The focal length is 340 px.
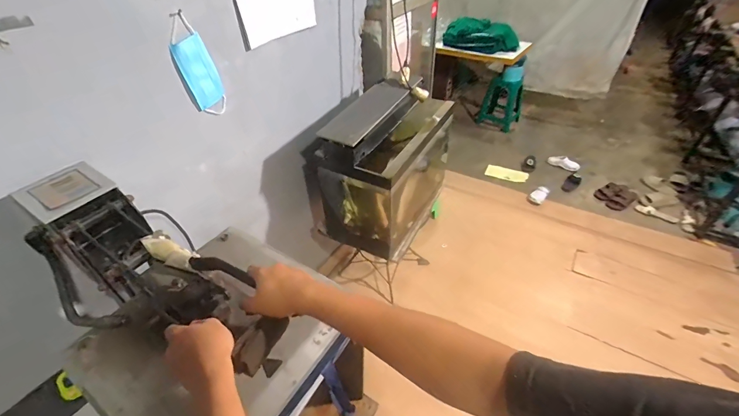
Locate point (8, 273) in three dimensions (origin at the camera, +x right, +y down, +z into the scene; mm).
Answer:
(-731, 132, 684)

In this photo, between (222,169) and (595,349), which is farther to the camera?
(595,349)

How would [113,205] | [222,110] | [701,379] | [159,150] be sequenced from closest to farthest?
[113,205] < [159,150] < [222,110] < [701,379]

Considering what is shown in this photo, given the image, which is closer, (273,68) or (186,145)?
(186,145)

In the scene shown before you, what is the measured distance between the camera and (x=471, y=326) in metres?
1.881

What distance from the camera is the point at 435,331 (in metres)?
0.371

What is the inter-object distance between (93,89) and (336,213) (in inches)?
33.33

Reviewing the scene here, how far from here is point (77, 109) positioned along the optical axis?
71.5 cm

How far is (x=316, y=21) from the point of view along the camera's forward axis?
3.951 ft

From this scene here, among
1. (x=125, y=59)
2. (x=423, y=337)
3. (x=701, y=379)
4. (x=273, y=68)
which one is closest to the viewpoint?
(x=423, y=337)

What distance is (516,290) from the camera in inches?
75.59

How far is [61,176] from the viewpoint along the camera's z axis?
66.8cm

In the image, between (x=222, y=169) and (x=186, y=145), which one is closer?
(x=186, y=145)

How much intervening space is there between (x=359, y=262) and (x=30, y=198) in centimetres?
143.3

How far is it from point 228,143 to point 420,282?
1.315 meters

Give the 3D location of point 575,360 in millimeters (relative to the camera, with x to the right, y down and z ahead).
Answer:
(1012, 745, 1656)

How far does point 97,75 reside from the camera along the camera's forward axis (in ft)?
2.405

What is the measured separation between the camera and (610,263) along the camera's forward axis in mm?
2144

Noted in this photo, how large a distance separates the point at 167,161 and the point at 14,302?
0.425 meters

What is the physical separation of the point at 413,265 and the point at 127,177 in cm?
149.1

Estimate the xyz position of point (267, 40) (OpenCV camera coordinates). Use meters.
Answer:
(-0.317, -0.521, 1.048)

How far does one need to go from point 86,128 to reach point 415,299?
5.197ft

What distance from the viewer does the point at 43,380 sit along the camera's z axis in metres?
0.740
